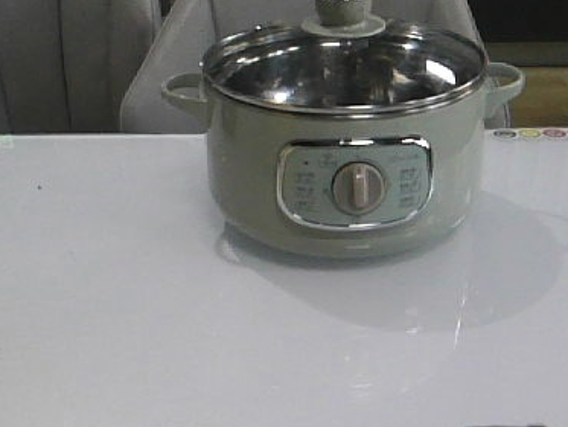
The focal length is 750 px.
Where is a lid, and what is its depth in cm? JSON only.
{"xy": [347, 63], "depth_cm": 59.8}
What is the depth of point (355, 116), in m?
0.543
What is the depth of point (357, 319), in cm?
56.8
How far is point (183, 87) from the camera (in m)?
0.651
